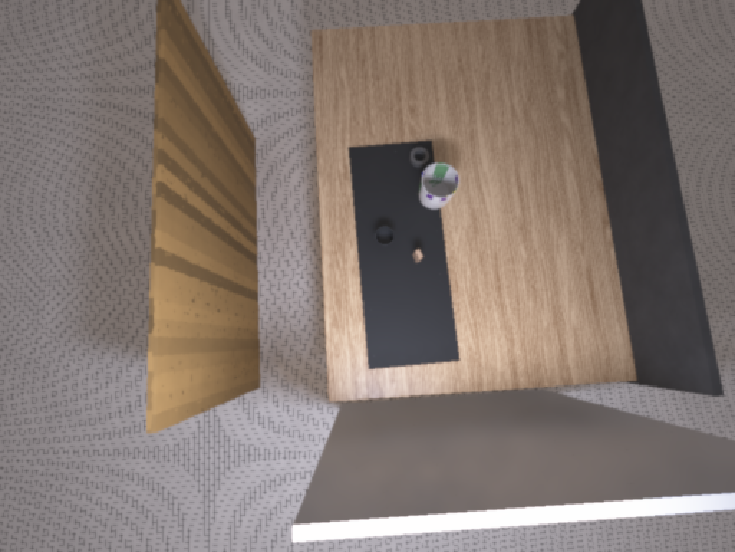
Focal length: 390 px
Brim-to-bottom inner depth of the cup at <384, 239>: 39 mm
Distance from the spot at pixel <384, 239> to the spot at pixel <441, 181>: 230 mm
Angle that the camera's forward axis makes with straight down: 10°
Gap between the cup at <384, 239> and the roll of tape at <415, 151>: 205 mm
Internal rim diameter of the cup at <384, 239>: 48 mm
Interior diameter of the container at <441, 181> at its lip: 91 mm
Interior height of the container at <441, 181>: 92 mm
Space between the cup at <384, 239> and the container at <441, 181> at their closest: 119 mm
